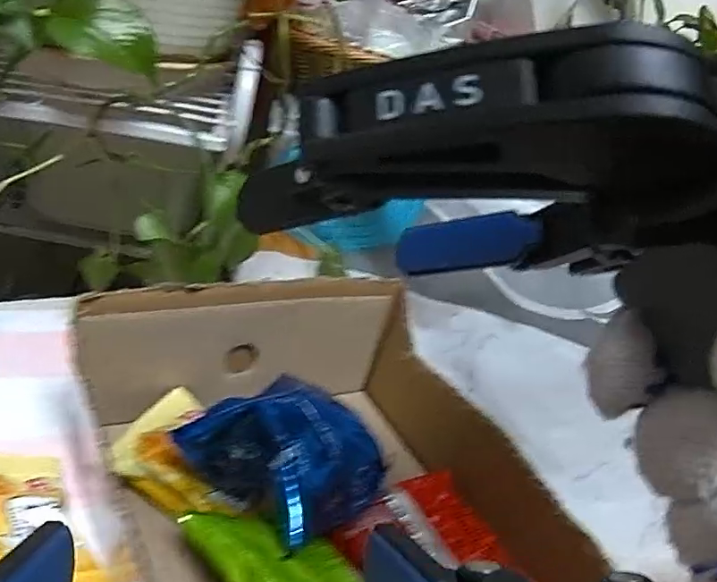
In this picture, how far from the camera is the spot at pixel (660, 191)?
That's 5.1in.
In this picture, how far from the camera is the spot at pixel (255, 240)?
That's 18.4in.
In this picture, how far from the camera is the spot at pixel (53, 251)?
That's 25.3in.
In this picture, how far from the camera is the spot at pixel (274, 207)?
That's 7.2in.
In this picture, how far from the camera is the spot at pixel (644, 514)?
That's 27.4in.
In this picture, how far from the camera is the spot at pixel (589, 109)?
That's 4.2in.
